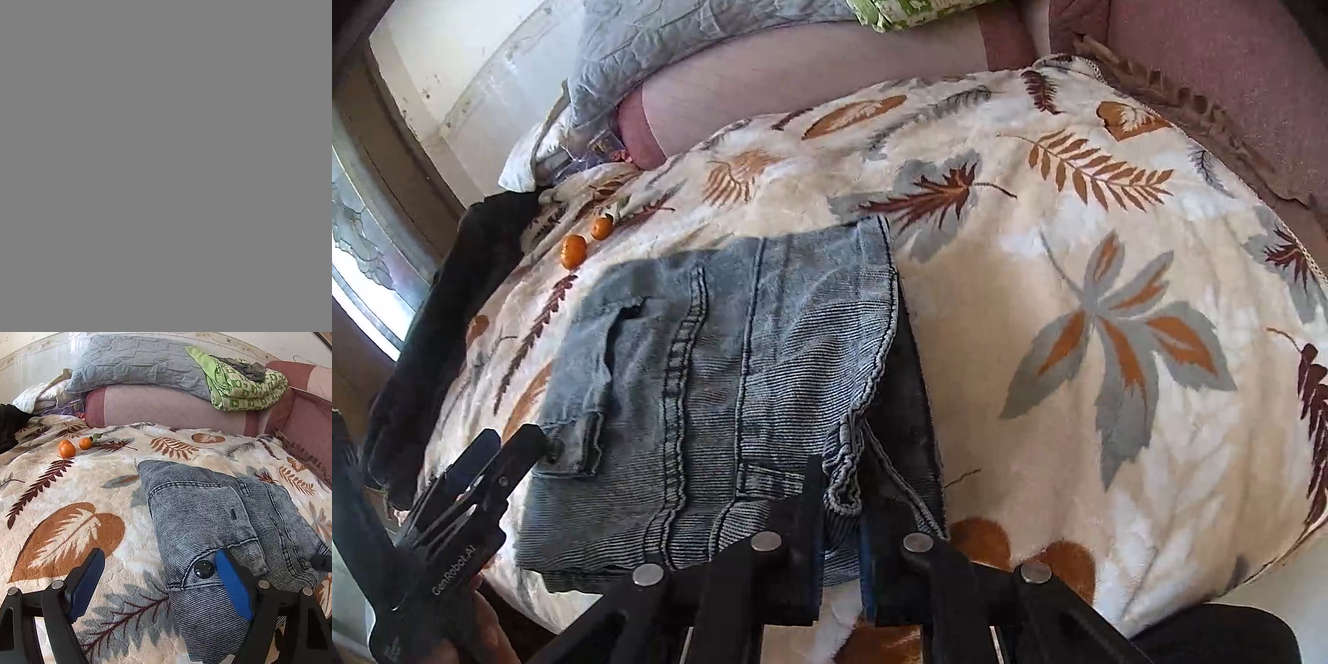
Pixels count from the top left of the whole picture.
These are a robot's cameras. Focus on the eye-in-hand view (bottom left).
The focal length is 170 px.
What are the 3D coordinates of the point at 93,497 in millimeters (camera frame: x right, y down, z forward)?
(-109, -2, 238)

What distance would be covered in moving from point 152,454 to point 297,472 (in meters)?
0.476

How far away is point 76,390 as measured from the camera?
509 mm

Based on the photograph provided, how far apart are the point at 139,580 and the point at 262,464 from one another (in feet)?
1.423

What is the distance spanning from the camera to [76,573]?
76 millimetres

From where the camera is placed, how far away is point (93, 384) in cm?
52.6

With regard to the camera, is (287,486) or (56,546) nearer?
(56,546)

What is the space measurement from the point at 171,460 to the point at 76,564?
28.5 cm

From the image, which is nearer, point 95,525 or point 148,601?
point 148,601

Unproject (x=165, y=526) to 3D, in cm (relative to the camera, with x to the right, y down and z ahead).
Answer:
(0.0, 2.6, 14.9)

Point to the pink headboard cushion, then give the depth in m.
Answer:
[159,409], 0.605 m

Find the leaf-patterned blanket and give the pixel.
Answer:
(49,509)

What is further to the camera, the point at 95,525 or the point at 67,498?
the point at 67,498

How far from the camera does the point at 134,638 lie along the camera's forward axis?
10.2 centimetres

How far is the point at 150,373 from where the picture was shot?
522mm

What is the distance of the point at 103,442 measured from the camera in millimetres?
425

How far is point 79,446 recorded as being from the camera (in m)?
0.377

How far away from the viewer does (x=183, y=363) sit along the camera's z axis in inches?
20.37

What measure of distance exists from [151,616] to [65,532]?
0.456ft
